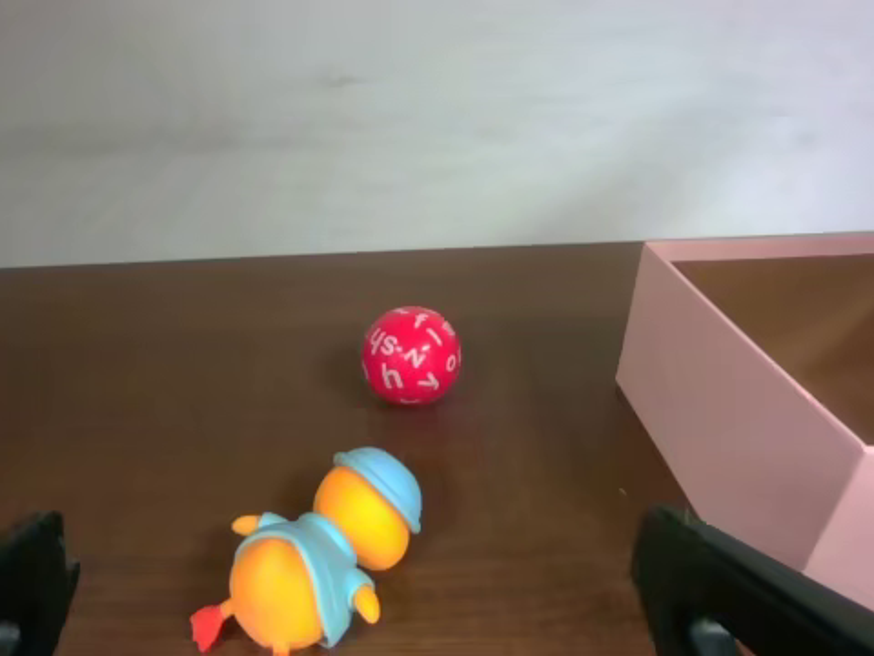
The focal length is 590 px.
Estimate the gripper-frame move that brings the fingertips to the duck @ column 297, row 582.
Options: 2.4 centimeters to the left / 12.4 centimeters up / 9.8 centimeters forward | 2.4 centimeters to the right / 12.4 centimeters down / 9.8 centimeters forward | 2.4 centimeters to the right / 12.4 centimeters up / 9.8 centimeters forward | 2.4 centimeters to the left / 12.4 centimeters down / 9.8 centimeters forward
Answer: 2.4 centimeters to the left / 12.4 centimeters down / 9.8 centimeters forward
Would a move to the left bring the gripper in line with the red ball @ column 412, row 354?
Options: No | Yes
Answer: No
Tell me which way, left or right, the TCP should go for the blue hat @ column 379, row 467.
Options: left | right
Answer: right
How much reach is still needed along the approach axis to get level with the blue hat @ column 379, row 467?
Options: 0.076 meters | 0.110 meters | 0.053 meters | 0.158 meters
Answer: 0.158 meters
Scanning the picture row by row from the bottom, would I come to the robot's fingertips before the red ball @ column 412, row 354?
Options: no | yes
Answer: yes
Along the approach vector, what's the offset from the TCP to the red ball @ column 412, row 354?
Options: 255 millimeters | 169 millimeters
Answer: 255 millimeters
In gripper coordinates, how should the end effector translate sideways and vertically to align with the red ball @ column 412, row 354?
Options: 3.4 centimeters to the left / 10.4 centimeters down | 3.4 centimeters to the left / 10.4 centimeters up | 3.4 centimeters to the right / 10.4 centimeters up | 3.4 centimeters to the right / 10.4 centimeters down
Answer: 3.4 centimeters to the right / 10.4 centimeters down
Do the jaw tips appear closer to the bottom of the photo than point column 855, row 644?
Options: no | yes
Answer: no
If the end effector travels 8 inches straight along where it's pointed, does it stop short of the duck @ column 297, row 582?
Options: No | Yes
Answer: No
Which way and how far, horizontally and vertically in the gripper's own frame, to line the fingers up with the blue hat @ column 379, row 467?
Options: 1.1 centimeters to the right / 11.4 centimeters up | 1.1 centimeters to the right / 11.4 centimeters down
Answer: 1.1 centimeters to the right / 11.4 centimeters down
